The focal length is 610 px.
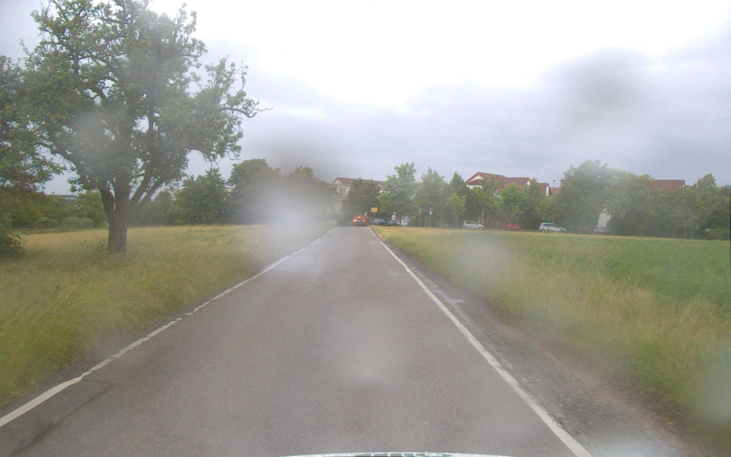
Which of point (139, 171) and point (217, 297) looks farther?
point (139, 171)

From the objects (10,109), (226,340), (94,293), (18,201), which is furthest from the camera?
(18,201)

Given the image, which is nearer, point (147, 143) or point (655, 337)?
point (655, 337)

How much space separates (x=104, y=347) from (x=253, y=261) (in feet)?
33.8

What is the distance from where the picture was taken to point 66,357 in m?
7.09

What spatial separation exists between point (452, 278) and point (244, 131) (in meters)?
8.39

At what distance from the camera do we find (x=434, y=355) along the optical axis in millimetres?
7067

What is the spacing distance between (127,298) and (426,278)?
9354 millimetres

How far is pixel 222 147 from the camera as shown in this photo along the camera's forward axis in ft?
62.1

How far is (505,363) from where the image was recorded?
22.7 feet

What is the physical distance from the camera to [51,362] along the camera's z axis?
6803 mm

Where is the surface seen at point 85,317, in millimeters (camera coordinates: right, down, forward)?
(-3113, 957, 6681)

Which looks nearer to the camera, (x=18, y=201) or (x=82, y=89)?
(x=82, y=89)

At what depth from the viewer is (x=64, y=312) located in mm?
6367

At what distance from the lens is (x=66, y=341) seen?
7.07m

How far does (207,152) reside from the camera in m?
19.0

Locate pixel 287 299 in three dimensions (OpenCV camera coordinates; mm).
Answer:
(-1557, 1322, 11342)

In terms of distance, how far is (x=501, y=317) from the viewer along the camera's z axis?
1014 cm

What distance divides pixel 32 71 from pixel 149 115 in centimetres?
318

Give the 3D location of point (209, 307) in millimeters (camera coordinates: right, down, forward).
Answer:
(-2805, 1360, 10645)

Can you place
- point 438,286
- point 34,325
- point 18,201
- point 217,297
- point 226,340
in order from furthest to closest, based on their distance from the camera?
point 18,201, point 438,286, point 217,297, point 226,340, point 34,325

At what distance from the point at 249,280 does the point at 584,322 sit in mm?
9485

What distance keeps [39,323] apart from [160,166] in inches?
535
